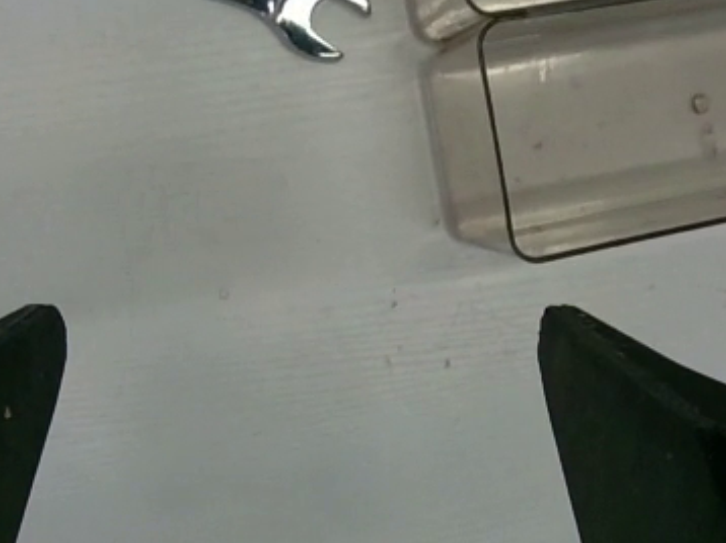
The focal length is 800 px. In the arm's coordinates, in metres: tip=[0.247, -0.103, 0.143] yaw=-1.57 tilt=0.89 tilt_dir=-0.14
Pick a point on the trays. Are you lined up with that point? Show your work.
Trays: pixel (690, 41)
Spot straight below the gripper: (250, 274)
Error right in the image ≈ 0.176 m
Error up in the image ≈ 0.091 m
Image right, in the arm's axes = (cos(yaw), sin(yaw)) = (cos(-1.57), sin(-1.57)) = (0.001, -1.000)
Image up, in the arm's axes = (-sin(yaw), cos(yaw)) = (1.000, 0.001)
Move = error right * image right + error up * image up = 0.176 * (0.001, -1.000) + 0.091 * (1.000, 0.001) = (0.091, -0.176) m
Goal = tip + move = (0.247, -0.103) + (0.091, -0.176) = (0.338, -0.279) m
Length of the move = sqrt(0.091^2 + (-0.176)^2) = 0.198 m
Lined up (within 0.02 m)? 0.198 >= 0.02, so no
